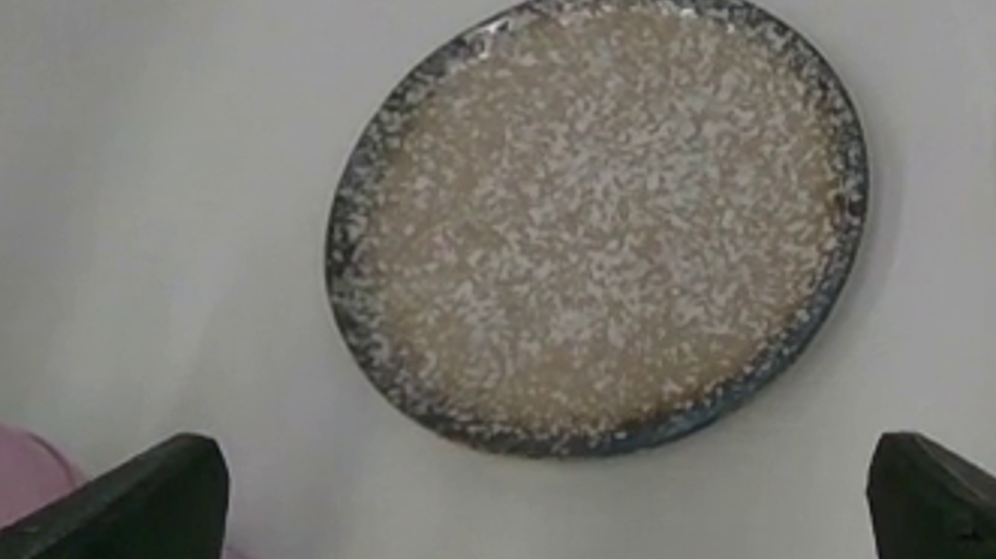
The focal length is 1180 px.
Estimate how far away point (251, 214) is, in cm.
66.2
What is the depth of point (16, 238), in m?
0.700
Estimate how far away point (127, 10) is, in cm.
76.7
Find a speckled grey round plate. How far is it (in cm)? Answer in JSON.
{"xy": [597, 217], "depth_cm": 59.5}
